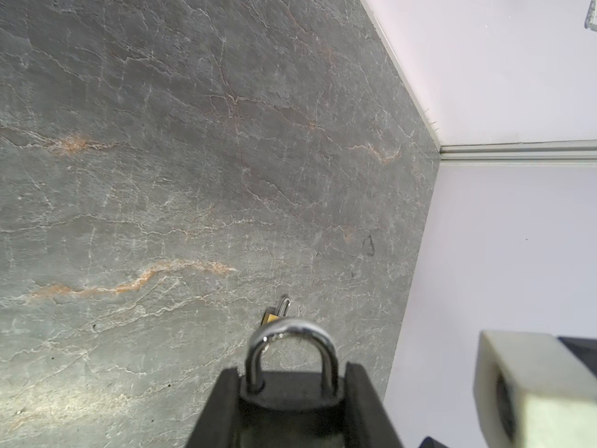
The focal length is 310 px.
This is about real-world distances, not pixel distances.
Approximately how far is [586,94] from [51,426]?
825 millimetres

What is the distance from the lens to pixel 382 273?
0.612m

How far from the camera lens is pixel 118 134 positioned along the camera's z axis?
237 millimetres

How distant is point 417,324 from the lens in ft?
2.350

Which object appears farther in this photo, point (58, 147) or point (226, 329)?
point (226, 329)

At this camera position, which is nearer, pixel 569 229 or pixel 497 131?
pixel 569 229

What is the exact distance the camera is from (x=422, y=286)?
2.410ft

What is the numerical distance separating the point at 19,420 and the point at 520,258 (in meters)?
0.793

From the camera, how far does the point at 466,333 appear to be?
0.670 meters

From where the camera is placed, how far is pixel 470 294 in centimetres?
68.7

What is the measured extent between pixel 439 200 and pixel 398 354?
35.5 centimetres

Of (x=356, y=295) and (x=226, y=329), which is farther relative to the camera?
(x=356, y=295)

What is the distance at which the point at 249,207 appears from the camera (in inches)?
13.57

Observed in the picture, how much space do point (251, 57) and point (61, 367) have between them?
12.19 inches

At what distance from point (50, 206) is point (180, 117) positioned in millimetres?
121

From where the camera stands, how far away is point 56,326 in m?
0.223

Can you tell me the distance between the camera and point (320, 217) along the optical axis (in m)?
0.444

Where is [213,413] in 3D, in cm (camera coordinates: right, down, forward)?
(-2.0, 4.2, 7.5)

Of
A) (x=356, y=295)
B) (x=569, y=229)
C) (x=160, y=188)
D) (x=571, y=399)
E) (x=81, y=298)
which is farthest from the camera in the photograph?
(x=569, y=229)

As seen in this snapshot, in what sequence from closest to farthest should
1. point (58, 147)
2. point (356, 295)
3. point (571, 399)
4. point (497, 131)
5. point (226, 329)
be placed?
point (571, 399) → point (58, 147) → point (226, 329) → point (356, 295) → point (497, 131)

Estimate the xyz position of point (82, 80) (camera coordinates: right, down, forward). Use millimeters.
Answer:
(-157, -97, 215)

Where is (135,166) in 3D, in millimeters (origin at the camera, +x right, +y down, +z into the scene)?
(-135, -45, 250)

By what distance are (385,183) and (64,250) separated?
0.495 meters
